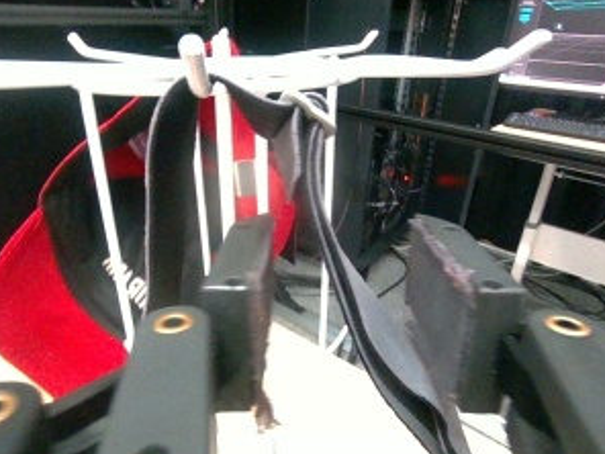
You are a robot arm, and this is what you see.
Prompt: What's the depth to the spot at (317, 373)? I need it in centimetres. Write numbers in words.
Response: Fifty-seven centimetres

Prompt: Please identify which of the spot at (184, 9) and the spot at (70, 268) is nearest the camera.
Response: The spot at (70, 268)

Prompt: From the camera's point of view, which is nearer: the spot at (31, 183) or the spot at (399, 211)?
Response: The spot at (31, 183)

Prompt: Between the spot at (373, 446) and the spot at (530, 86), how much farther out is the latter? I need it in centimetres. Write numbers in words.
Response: Eighty-nine centimetres

